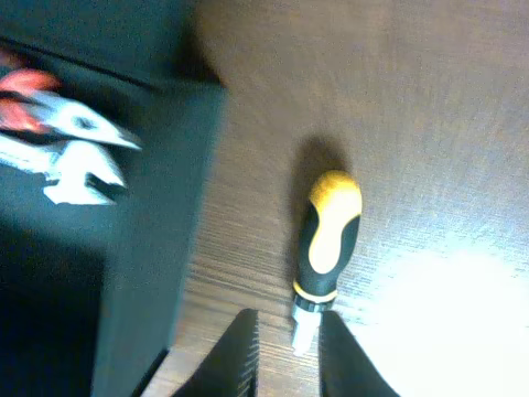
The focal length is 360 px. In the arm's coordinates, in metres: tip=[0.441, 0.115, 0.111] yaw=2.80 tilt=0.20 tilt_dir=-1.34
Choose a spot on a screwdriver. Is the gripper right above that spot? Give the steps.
Screwdriver: at (331, 224)
Spot straight below the gripper: (307, 224)
Offset right in the picture ~ 0.011 m
Offset up in the picture ~ 0.001 m
Picture right, in the arm's axes = (cos(yaw), sin(yaw)) = (cos(2.80), sin(2.80)) = (-0.942, 0.335)
Picture up, in the arm's axes = (-sin(yaw), cos(yaw)) = (-0.335, -0.942)
Move = offset right * picture right + offset up * picture up = 0.011 * (-0.942, 0.335) + 0.001 * (-0.335, -0.942) = (-0.011, 0.003) m
New position = tip + move = (0.441, 0.115) + (-0.011, 0.003) = (0.430, 0.118) m
Length of the move = sqrt((-0.011)**2 + 0.003**2) = 0.011 m
Lined up (within 0.02 m)? 0.011 < 0.02, so yes
